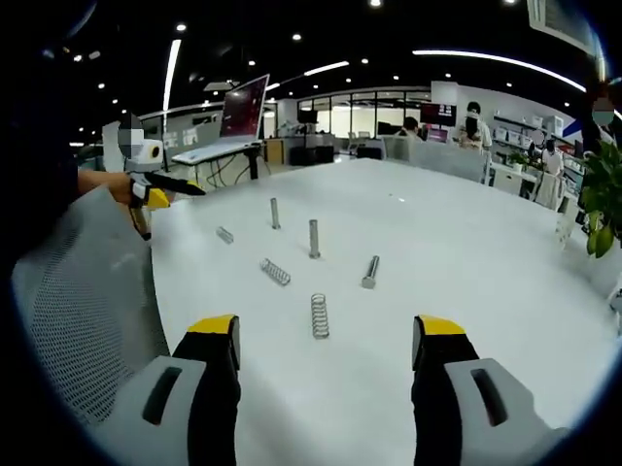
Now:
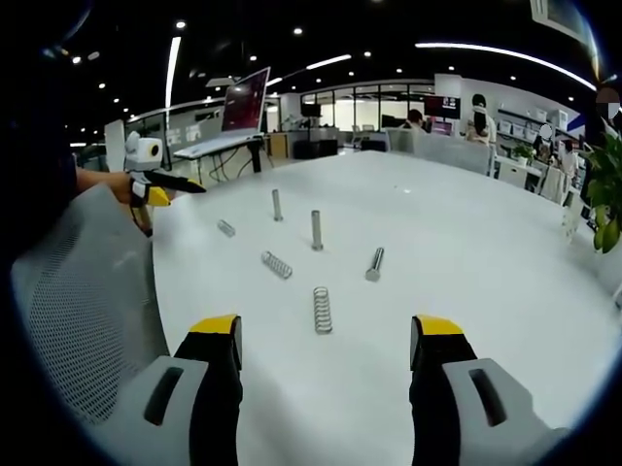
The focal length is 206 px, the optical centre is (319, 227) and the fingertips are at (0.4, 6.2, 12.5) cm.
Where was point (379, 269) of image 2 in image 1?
[374, 276]
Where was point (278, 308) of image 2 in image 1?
[276, 314]
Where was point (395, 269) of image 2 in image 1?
[390, 276]
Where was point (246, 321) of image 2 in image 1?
[244, 327]
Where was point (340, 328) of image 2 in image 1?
[337, 334]
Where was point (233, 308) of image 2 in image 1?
[231, 310]
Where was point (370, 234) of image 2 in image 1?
[366, 242]
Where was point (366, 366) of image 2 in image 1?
[363, 371]
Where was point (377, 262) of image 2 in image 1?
[372, 270]
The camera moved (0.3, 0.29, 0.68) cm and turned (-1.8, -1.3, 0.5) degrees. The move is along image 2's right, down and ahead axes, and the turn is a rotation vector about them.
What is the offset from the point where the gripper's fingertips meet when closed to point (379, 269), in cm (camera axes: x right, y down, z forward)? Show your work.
Match in image 1: (374, 276)
Lens distortion: small
Without the rotation = (374, 276) rotated by (1.8, 1.3, -0.5) degrees = (379, 269)
Parallax in x = 379 - 379 = 0 px, too small to triangulate
Depth: about 24.4 cm
Right of the camera: about 7.4 cm
Down from the camera: about 5.2 cm
From the fingertips = (right, down, depth) - fingertips = (7.4, 5.2, 24.4) - (0.4, 6.2, 12.5) = (7.0, -1.0, 11.9) cm
Would the fingertips close on that exact spot? no
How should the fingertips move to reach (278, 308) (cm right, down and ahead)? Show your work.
Match in image 1: (276, 314)
Lens distortion: small
Without the rotation = (276, 314) rotated by (1.8, 1.3, -0.5) degrees = (282, 306)
Parallax in x = 282 - 278 = 4 px, too small to triangulate
Depth: about 20.1 cm
Right of the camera: about -4.3 cm
Down from the camera: about 8.4 cm
From the fingertips = (right, down, depth) - fingertips = (-4.3, 8.4, 20.1) - (0.4, 6.2, 12.5) = (-4.7, 2.2, 7.6) cm
Would the fingertips close on that exact spot? no
